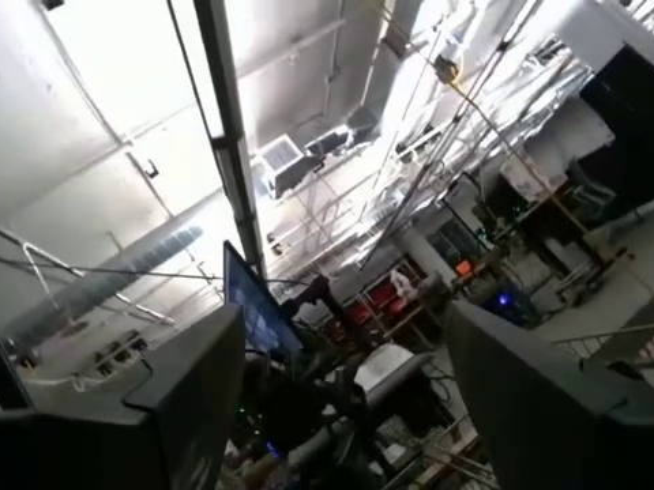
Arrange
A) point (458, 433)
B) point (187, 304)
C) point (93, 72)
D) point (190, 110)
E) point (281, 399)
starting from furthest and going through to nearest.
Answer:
point (187, 304) → point (190, 110) → point (93, 72) → point (458, 433) → point (281, 399)

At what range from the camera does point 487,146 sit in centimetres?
506.8

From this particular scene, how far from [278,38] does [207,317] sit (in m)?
2.800

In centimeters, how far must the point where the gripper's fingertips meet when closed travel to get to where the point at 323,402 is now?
60.9

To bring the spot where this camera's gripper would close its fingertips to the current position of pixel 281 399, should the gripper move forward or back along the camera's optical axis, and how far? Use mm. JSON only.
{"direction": "forward", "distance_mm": 554}

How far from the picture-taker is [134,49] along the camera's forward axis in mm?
2051

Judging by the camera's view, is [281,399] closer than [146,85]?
Yes

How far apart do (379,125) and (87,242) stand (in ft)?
8.426

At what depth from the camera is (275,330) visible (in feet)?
3.936

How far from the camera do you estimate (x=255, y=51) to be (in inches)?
100.16

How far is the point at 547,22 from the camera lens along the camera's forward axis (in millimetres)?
4433

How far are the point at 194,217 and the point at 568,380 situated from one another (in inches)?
131.14

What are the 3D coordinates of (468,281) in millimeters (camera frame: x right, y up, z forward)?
(1537, -396, 4911)

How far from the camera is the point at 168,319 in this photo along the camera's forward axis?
179.93 inches

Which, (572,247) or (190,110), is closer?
(190,110)

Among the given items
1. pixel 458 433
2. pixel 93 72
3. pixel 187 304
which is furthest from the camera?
pixel 187 304

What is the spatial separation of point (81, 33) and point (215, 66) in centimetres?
64.2

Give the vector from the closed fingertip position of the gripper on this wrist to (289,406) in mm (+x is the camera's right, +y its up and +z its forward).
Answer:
(-62, -227, 560)

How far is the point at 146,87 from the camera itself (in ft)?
7.448

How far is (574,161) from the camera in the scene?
5064 millimetres

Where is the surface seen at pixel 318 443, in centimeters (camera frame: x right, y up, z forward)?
(-1.5, -31.6, 69.9)

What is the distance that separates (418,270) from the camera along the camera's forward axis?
501.7 cm

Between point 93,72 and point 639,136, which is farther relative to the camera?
point 639,136

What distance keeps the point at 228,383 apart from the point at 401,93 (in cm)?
405.9

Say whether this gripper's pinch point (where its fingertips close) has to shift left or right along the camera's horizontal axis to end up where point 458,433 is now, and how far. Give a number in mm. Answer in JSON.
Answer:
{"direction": "right", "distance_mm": 248}

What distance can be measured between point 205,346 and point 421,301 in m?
4.918

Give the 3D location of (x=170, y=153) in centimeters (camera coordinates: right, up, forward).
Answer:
(-100.5, 59.1, 278.5)
